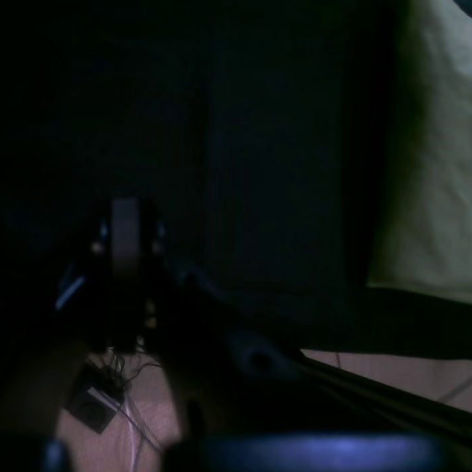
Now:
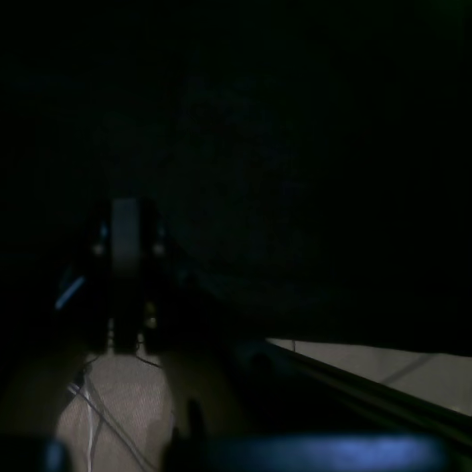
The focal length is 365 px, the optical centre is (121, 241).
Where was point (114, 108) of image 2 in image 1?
[154, 155]
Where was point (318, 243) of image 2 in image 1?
[338, 260]
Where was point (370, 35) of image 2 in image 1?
[377, 75]
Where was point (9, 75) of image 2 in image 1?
[70, 134]
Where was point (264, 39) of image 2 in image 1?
[280, 87]
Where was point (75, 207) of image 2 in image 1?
hidden
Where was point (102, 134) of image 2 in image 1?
[145, 176]
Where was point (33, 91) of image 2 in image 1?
[88, 145]
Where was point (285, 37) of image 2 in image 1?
[299, 84]
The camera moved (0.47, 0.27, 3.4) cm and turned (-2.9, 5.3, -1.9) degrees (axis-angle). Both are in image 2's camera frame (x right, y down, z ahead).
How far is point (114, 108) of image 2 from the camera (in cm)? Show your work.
In image 1: (154, 155)
Lens distortion: small
With the camera's turn undone = (154, 155) rotated by (2.9, -5.3, 1.9) degrees = (124, 136)
Disparity in y = 136 − 108 = 28 px
Pixels from centre = 136 − 241 = -105 px
Depth = (focal length × move down − pixels from centre × move ahead) ÷ disparity = (365 × 0.27 − (-105) × 3.4) ÷ 28 = (98.55 − (-357)) ÷ 28 = 455.55 ÷ 28 = 16.3 cm
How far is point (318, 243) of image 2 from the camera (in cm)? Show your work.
In image 1: (338, 260)
Lens distortion: small
With the camera's turn undone = (338, 260) rotated by (2.9, -5.3, 1.9) degrees = (294, 247)
Disparity in x = 294 − 318 = -24 px
Pixels from centre = 294 − 121 = 173 px
Depth = (focal length × move right − pixels from centre × move ahead) ÷ disparity = (365 × 0.47 − 173 × 3.4) ÷ (-24) = (171.55 − 588.2) ÷ (-24) = -416.65 ÷ (-24) = 17.4 cm
